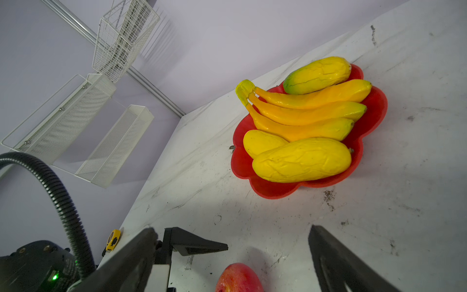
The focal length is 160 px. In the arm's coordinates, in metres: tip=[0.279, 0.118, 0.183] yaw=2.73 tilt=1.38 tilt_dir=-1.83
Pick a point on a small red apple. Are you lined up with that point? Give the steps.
Small red apple: at (239, 279)
Where the gripper would land, going straight down: (327, 285)
Gap right in the image ~ -0.084 m
Gap up in the image ~ 0.010 m
Image right, in the arm's axes = (cos(yaw), sin(yaw)) = (cos(2.73), sin(2.73)) = (-0.916, 0.400)
Image up, in the arm's axes = (-sin(yaw), cos(yaw)) = (-0.400, -0.916)
Move = gap right * image right + gap up * image up = -0.084 * (-0.916, 0.400) + 0.010 * (-0.400, -0.916) = (0.073, -0.043) m
Target = tip + move = (0.279, 0.118) + (0.073, -0.043) = (0.352, 0.075) m
Distance to move = sqrt(0.073**2 + (-0.043)**2) = 0.085 m
Lined up (within 0.02 m)? 0.085 >= 0.02, so no
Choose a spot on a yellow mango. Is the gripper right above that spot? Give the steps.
Yellow mango: at (312, 158)
Where the gripper would land, going straight down: (327, 285)
Gap right in the image ~ 0.051 m (as if seen from straight overhead; perspective puts the point's pixel left of the landing spot)
Gap up in the image ~ 0.094 m
Image right, in the arm's axes = (cos(yaw), sin(yaw)) = (cos(2.73), sin(2.73)) = (-0.916, 0.400)
Image up, in the arm's axes = (-sin(yaw), cos(yaw)) = (-0.400, -0.916)
Move = gap right * image right + gap up * image up = 0.051 * (-0.916, 0.400) + 0.094 * (-0.400, -0.916) = (-0.084, -0.066) m
Target = tip + move = (0.279, 0.118) + (-0.084, -0.066) = (0.195, 0.052) m
Distance to move = sqrt((-0.084)**2 + (-0.066)**2) = 0.107 m
Lined up (within 0.02 m)? 0.107 >= 0.02, so no
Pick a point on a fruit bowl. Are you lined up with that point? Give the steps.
Fruit bowl: at (270, 190)
Where the gripper would land, going straight down: (327, 285)
Gap right in the image ~ -0.024 m
Gap up in the image ~ 0.103 m
Image right, in the arm's axes = (cos(yaw), sin(yaw)) = (cos(2.73), sin(2.73)) = (-0.916, 0.400)
Image up, in the arm's axes = (-sin(yaw), cos(yaw)) = (-0.400, -0.916)
Move = gap right * image right + gap up * image up = -0.024 * (-0.916, 0.400) + 0.103 * (-0.400, -0.916) = (-0.019, -0.104) m
Target = tip + move = (0.279, 0.118) + (-0.019, -0.104) = (0.260, 0.014) m
Distance to move = sqrt((-0.019)**2 + (-0.104)**2) = 0.106 m
Lined up (within 0.02 m)? 0.106 >= 0.02, so no
